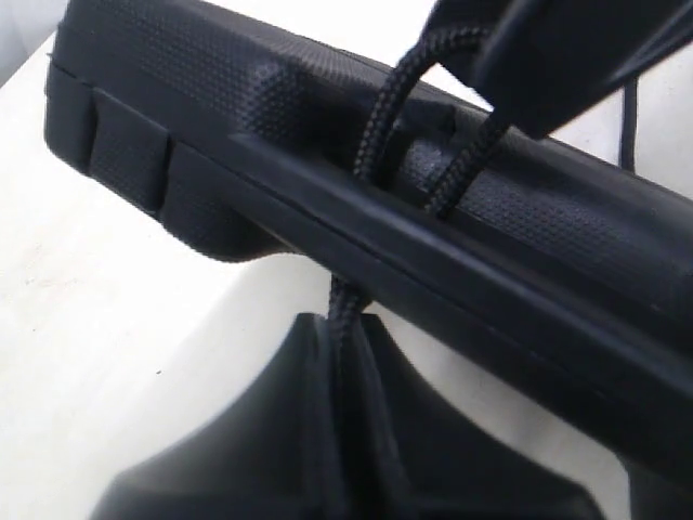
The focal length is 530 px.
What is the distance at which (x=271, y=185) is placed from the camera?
0.10 metres

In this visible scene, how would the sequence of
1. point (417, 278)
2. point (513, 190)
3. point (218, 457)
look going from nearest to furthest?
1. point (218, 457)
2. point (417, 278)
3. point (513, 190)

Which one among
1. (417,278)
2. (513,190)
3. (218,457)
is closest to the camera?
(218,457)

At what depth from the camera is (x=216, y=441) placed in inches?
2.57

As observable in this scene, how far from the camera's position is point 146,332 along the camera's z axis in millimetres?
335

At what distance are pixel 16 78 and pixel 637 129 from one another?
0.47 m

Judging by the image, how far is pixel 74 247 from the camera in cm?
37.1

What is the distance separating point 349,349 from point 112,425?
27.6 centimetres

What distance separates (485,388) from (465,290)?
0.690 feet

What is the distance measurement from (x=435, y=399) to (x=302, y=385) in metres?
0.02

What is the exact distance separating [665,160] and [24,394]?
0.41 metres

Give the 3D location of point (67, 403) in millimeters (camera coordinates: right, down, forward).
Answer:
(-170, 103, 331)

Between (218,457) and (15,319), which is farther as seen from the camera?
(15,319)

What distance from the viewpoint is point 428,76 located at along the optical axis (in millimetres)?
352

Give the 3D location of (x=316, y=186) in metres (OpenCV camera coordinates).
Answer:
(-0.005, -0.009, 0.097)

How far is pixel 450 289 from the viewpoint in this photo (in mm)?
90

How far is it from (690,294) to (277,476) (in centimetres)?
9.9

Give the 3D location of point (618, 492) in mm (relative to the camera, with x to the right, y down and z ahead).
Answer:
(129, 120, 252)

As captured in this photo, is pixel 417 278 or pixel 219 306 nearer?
pixel 417 278

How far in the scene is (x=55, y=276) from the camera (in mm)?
366

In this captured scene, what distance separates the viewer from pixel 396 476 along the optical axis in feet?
0.19

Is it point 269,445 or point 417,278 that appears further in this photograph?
point 417,278

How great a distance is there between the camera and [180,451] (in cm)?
6.3
